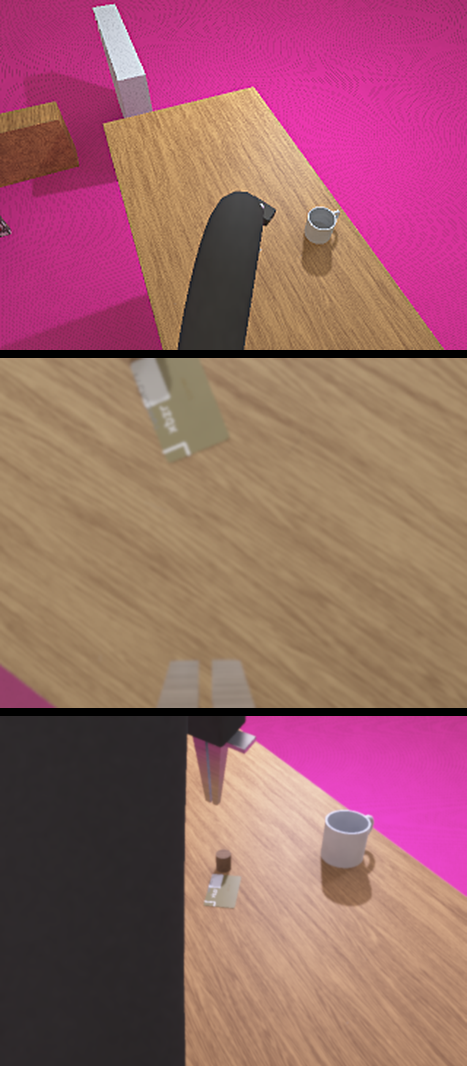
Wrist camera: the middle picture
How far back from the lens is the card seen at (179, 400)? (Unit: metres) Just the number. 0.349
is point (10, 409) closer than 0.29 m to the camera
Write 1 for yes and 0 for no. 0
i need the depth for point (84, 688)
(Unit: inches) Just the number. 15.1
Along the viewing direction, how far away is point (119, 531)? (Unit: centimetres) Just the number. 36.6
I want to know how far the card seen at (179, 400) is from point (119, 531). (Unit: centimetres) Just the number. 11.7
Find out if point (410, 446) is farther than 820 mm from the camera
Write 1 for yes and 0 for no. 0
